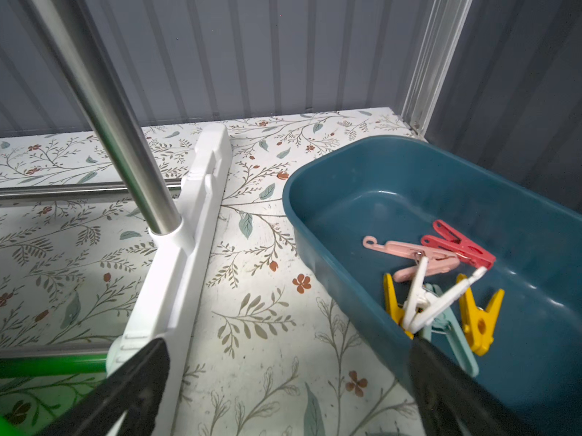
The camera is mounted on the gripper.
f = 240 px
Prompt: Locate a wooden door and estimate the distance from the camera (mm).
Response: I don't see the wooden door anywhere in the frame.

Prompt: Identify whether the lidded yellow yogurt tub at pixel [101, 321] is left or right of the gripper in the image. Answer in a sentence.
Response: This photo doesn't show any lidded yellow yogurt tub.

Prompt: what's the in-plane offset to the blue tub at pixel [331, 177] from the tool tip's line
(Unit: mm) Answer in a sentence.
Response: Jog 36 millimetres right and 10 millimetres up.

